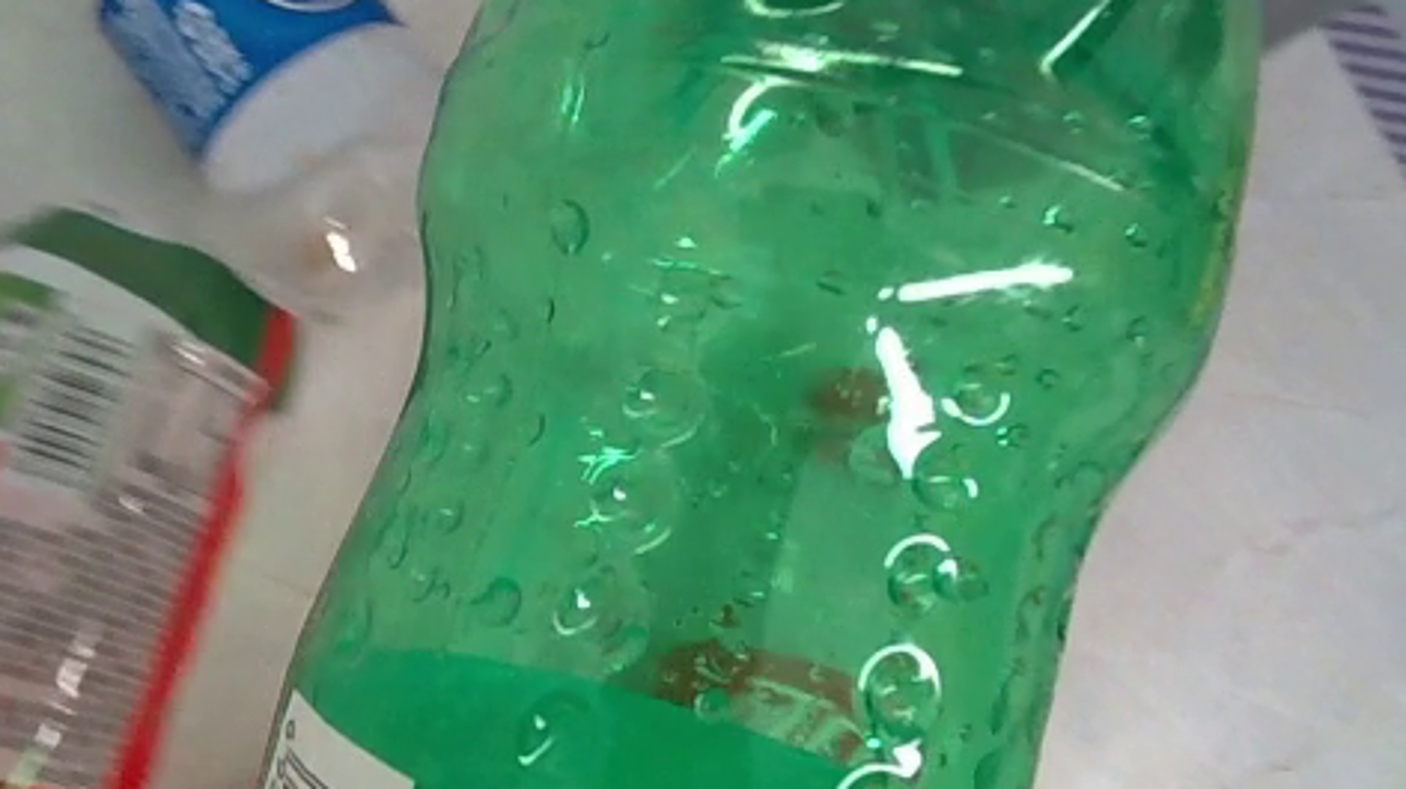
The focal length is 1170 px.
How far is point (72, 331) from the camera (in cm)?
19.7
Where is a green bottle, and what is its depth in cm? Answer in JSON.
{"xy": [829, 212], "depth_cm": 6.5}
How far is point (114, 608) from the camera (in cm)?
19.3
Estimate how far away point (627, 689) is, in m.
0.063
